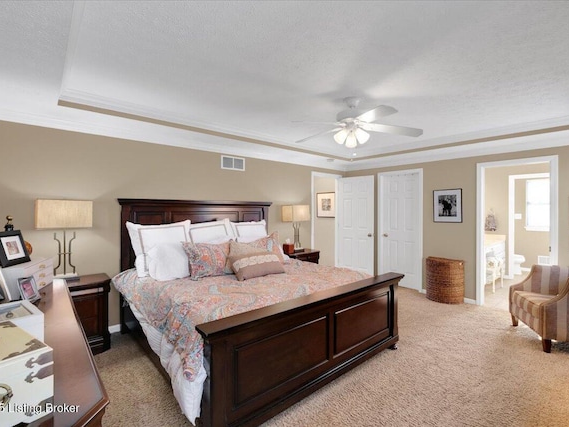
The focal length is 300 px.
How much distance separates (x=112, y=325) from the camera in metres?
3.53

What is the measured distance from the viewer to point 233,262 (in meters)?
3.11

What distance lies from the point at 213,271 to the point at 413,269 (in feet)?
12.7

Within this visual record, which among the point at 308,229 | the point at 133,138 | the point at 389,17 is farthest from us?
the point at 308,229

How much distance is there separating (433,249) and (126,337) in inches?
185

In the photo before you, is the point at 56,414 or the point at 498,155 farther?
the point at 498,155

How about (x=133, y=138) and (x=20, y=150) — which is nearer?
(x=20, y=150)

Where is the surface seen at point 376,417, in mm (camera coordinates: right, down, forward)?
(643, 1424, 2108)

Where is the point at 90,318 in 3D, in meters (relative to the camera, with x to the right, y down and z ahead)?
(-1.92, 1.04, 3.02)

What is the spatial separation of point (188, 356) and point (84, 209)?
207 centimetres

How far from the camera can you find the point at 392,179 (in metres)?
5.73

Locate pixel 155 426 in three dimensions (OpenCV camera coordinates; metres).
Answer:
(-0.86, 1.43, 2.03)

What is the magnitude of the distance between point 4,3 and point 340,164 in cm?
519

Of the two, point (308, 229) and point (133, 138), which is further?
point (308, 229)

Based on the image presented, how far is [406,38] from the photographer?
6.49 ft

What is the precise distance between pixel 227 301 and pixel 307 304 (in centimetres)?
59

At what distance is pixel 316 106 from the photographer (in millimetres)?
3192

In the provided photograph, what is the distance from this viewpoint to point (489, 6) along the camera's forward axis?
1.68 meters

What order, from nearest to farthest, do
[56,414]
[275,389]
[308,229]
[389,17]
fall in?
[56,414]
[389,17]
[275,389]
[308,229]

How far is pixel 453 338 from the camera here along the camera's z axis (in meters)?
3.39

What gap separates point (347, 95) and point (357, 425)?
2701 millimetres

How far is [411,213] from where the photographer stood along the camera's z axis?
545 cm

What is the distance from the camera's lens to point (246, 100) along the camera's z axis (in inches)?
121
